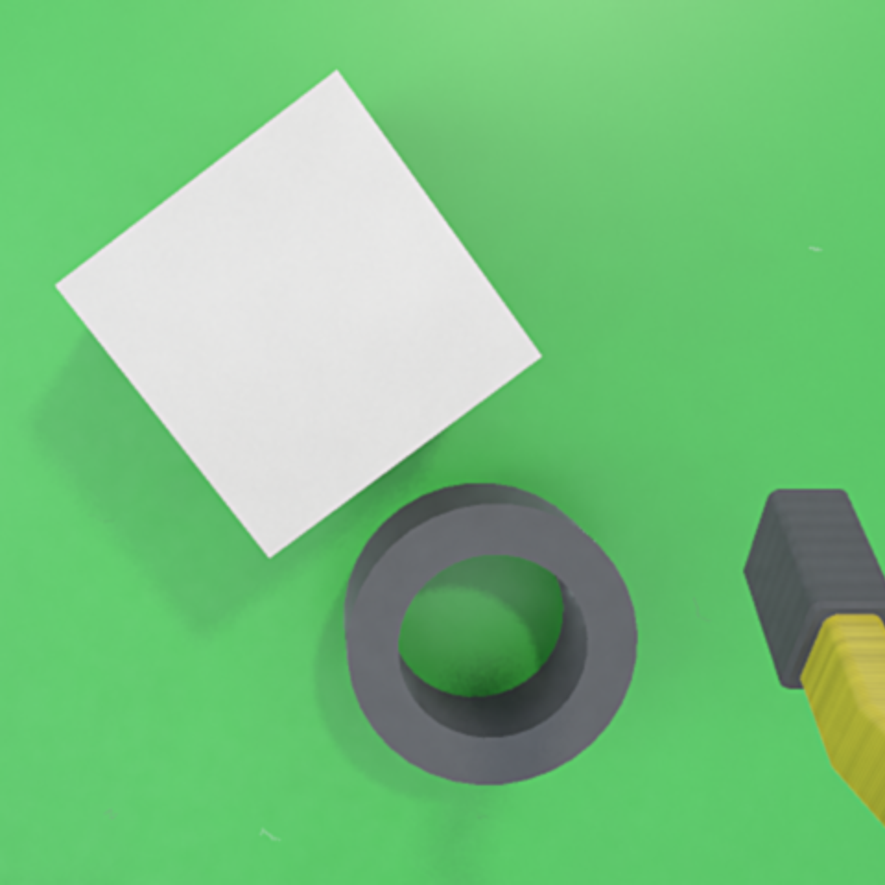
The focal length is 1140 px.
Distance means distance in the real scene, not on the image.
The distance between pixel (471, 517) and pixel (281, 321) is 5 cm.
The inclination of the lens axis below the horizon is 79°.
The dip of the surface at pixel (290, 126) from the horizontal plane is 0°.
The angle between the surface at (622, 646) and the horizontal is 0°.
